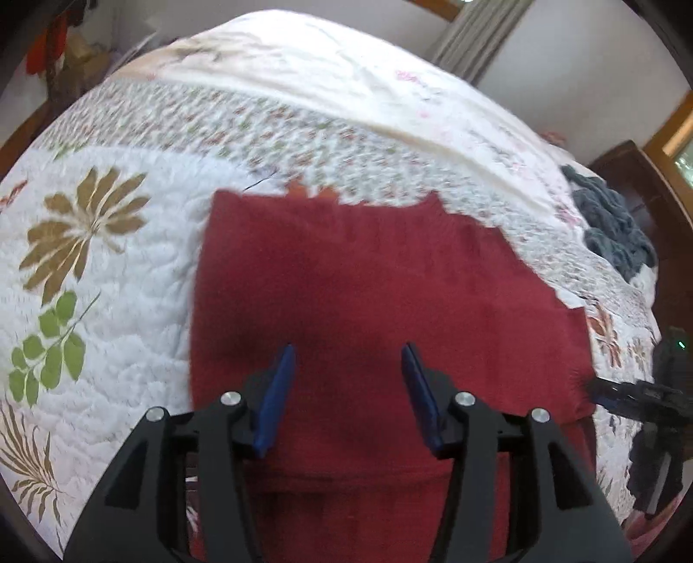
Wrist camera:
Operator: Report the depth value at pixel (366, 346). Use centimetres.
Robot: 15.6 centimeters.
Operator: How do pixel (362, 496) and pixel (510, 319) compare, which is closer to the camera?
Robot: Pixel (362, 496) sits closer.
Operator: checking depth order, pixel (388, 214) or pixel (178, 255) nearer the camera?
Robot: The closer one is pixel (178, 255).
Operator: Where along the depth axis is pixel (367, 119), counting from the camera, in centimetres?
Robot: The camera is 35.1 centimeters from pixel (367, 119).
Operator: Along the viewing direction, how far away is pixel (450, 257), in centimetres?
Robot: 24.8 centimeters from the camera.
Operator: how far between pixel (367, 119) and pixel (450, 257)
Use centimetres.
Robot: Estimated: 25.9 centimeters.
